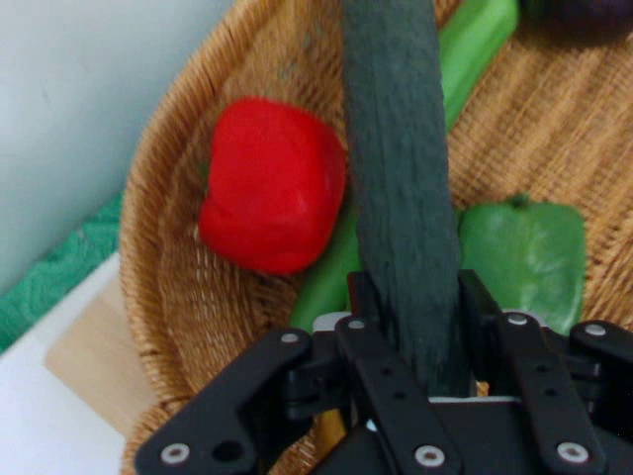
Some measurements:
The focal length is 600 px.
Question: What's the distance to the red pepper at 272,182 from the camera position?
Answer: 263 millimetres

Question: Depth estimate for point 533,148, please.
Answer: 332 millimetres

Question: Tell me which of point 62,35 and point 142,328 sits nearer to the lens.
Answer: point 142,328

